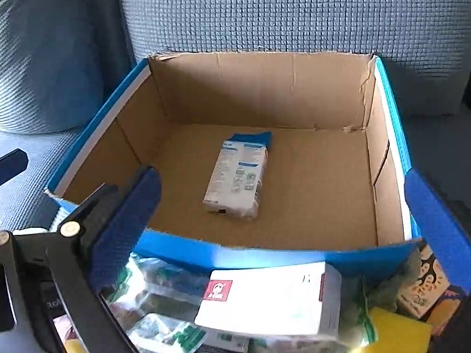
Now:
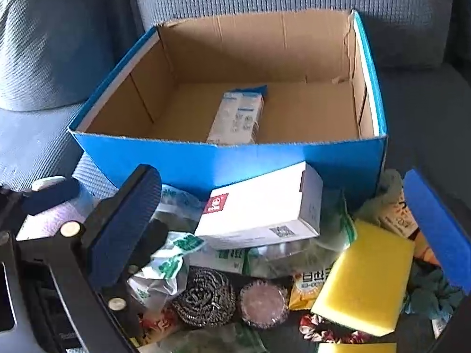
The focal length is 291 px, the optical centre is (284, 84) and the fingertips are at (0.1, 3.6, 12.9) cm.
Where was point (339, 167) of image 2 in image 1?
[361, 263]
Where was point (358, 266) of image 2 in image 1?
out of view
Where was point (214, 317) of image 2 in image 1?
out of view
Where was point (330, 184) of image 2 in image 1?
[348, 273]
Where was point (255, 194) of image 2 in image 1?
[264, 291]
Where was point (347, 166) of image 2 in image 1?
[370, 261]
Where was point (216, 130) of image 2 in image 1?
[214, 189]
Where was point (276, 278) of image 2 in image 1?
out of view
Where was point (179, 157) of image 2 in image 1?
[173, 244]
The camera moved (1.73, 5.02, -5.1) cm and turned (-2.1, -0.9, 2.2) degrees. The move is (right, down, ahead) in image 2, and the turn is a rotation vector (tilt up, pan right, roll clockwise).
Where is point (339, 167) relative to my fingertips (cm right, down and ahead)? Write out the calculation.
In image 1: (361, 263)
Lens distortion: too large to triangulate
Depth ≈ 22.3 cm
Right of the camera ≈ 4.4 cm
Down from the camera ≈ 6.6 cm
From the fingertips = (right, down, depth) - fingertips = (4.4, 6.6, 22.3) - (0.1, 3.6, 12.9) = (4.3, 3.0, 9.4) cm
Between the fingers? no
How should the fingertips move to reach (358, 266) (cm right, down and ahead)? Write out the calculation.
In image 1: out of view, so can't triangulate
Depth ≈ 18.3 cm
Right of the camera ≈ 5.6 cm
Down from the camera ≈ 13.7 cm
From the fingertips = (right, down, depth) - fingertips = (5.6, 13.7, 18.3) - (0.1, 3.6, 12.9) = (5.5, 10.1, 5.4) cm
Between the fingers? no
